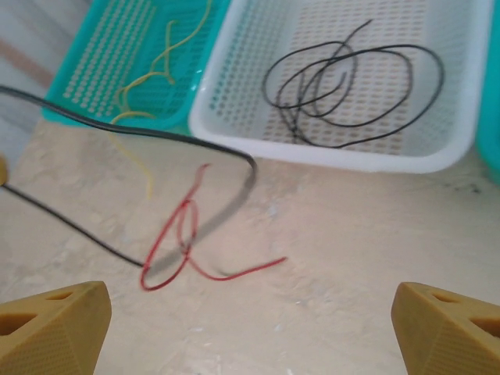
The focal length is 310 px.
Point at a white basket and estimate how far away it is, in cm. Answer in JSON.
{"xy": [231, 115], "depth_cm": 38.1}
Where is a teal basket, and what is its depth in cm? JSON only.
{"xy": [120, 38], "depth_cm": 53.2}
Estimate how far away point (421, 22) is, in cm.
39.2
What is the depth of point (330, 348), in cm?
30.9
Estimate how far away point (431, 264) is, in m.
0.304
